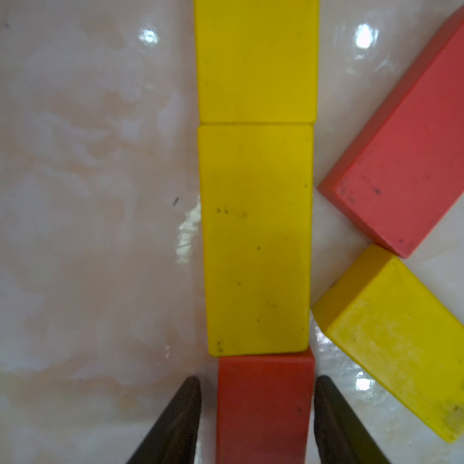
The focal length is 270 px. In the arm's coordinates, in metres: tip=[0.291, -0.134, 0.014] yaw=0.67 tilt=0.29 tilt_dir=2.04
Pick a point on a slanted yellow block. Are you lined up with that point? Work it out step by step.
Slanted yellow block: at (409, 350)
Spot straight below the gripper: (260, 388)
Gap right in the image ~ 0.046 m
Gap up in the image ~ 0.019 m
Image right, in the arm's axes = (cos(yaw), sin(yaw)) = (cos(0.67), sin(0.67)) = (0.784, 0.621)
Image up, in the arm's axes = (-sin(yaw), cos(yaw)) = (-0.621, 0.784)
Move = gap right * image right + gap up * image up = 0.046 * (0.784, 0.621) + 0.019 * (-0.621, 0.784) = (0.024, 0.043) m
Target = tip + move = (0.291, -0.134) + (0.024, 0.043) = (0.315, -0.091) m
Length of the move = sqrt(0.024**2 + 0.043**2) = 0.049 m
Lined up (within 0.02 m)? 0.049 >= 0.02, so no
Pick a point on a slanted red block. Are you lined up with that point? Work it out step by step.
Slanted red block: at (442, 125)
Spot straight below the gripper: (260, 388)
Gap right in the image ~ 0.048 m
Gap up in the image ~ 0.081 m
Image right, in the arm's axes = (cos(yaw), sin(yaw)) = (cos(0.67), sin(0.67)) = (0.784, 0.621)
Image up, in the arm's axes = (-sin(yaw), cos(yaw)) = (-0.621, 0.784)
Move = gap right * image right + gap up * image up = 0.048 * (0.784, 0.621) + 0.081 * (-0.621, 0.784) = (-0.013, 0.093) m
Target = tip + move = (0.291, -0.134) + (-0.013, 0.093) = (0.278, -0.041) m
Length of the move = sqrt((-0.013)**2 + 0.093**2) = 0.094 m
Lined up (within 0.02 m)? 0.094 >= 0.02, so no
